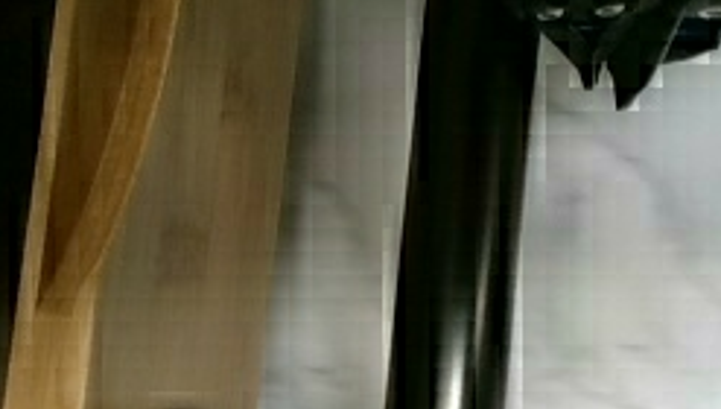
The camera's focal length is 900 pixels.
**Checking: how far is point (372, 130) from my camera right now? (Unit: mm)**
Approximately 248 millimeters

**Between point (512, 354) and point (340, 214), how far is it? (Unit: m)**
Approximately 0.060 meters

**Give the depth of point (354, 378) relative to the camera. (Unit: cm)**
Approximately 24.0 centimeters

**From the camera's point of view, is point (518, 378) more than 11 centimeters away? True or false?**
True

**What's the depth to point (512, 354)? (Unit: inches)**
Approximately 9.3 inches

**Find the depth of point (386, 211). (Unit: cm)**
Approximately 24.4 centimeters

